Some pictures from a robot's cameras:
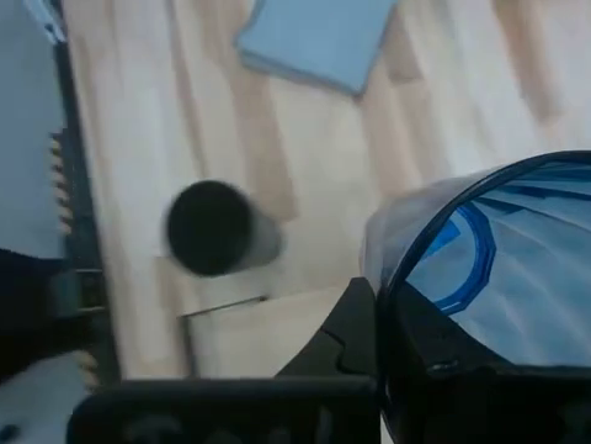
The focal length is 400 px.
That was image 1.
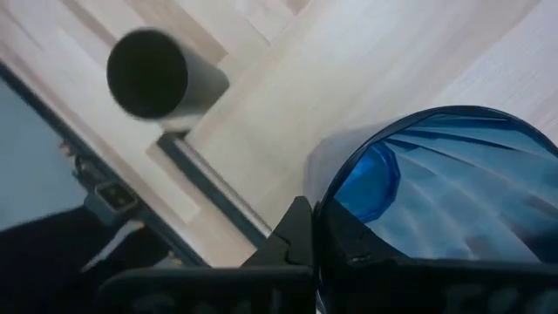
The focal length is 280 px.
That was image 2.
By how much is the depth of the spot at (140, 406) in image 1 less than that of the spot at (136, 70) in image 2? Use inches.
7.9 in.

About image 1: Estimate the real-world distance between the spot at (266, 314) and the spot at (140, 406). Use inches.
~9.9 in.

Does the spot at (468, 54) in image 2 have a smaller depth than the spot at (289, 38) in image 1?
Yes.

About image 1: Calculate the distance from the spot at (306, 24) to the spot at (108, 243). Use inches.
~13.2 in.

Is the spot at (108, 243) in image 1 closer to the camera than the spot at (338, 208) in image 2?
No.

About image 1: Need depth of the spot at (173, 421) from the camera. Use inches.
~1.5 in.

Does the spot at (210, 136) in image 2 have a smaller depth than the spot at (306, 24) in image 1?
Yes.

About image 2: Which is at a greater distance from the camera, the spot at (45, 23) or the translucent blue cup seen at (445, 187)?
The spot at (45, 23).

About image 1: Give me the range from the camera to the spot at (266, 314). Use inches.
~11.1 in.

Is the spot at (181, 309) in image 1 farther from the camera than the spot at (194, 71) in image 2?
Yes.

